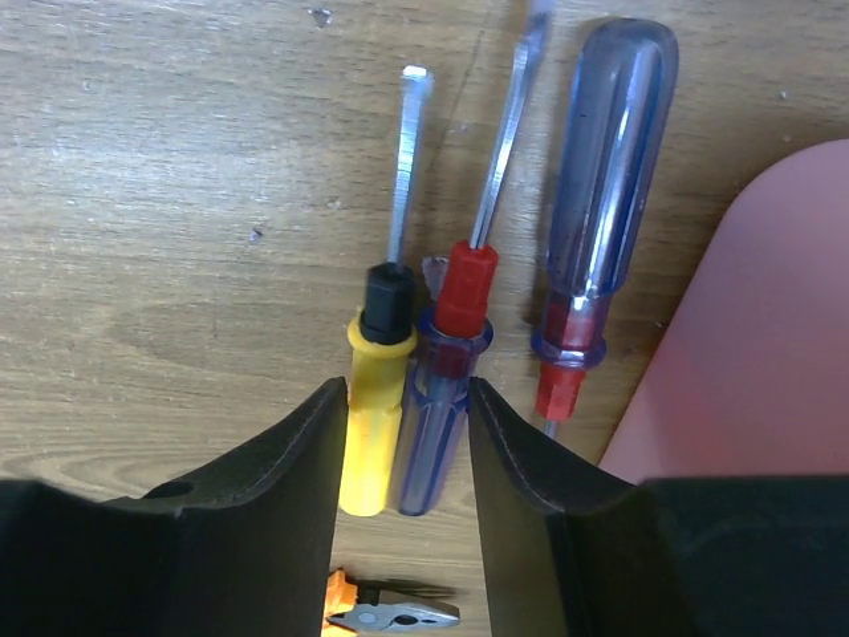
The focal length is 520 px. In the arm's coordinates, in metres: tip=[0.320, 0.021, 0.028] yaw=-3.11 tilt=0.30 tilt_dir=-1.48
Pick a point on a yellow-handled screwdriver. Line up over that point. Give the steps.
Yellow-handled screwdriver: at (381, 332)
Where the gripper would land: (406, 390)
Error right in the image ≈ -0.005 m
Error up in the image ≈ 0.021 m
Image right, in the arm's axes = (cos(yaw), sin(yaw)) = (cos(-3.11), sin(-3.11)) = (-1.000, -0.032)
Image up, in the arm's axes = (-sin(yaw), cos(yaw)) = (0.032, -1.000)
Move = error right * image right + error up * image up = -0.005 * (-1.000, -0.032) + 0.021 * (0.032, -1.000) = (0.006, -0.021) m
Target = tip + move = (0.320, 0.021) + (0.006, -0.021) = (0.326, 0.000) m
Length of the move = sqrt(0.006^2 + (-0.021)^2) = 0.022 m
Lined up to begin with (within 0.02 m)? 0.022 >= 0.02, so no
